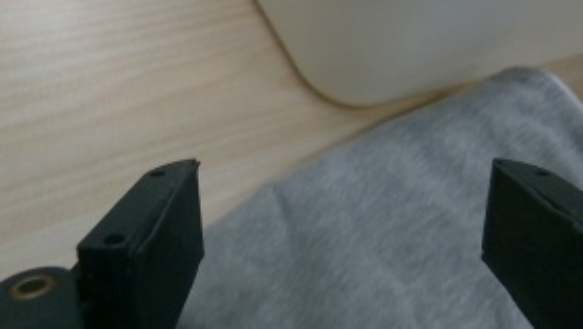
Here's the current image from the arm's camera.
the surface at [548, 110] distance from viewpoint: 18.8 cm
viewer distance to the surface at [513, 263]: 8.7 cm
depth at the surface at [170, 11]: 22.9 cm
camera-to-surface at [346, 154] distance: 17.5 cm
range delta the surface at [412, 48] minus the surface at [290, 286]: 3.4 cm
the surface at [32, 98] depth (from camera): 18.6 cm
